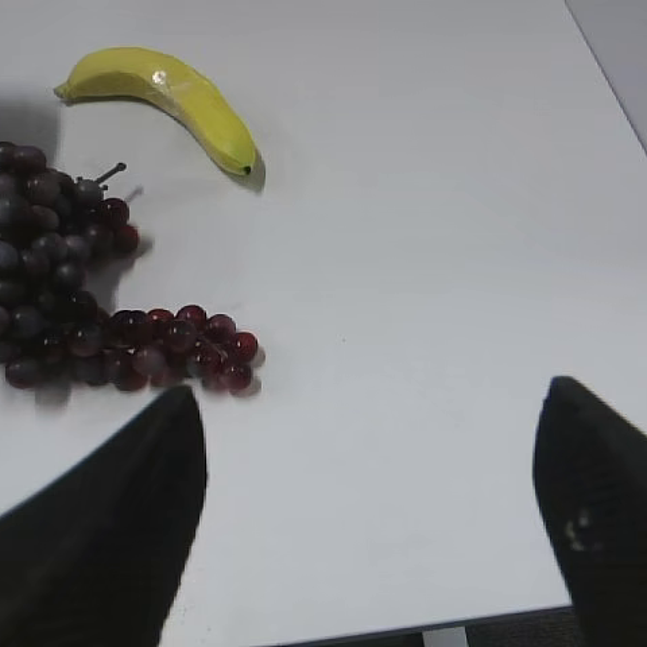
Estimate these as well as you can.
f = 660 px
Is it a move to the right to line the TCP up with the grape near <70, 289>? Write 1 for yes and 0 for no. 0
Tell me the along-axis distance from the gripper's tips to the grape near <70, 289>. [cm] 23.4
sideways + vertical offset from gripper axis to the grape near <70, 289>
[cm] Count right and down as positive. (-16.0, 7.1)
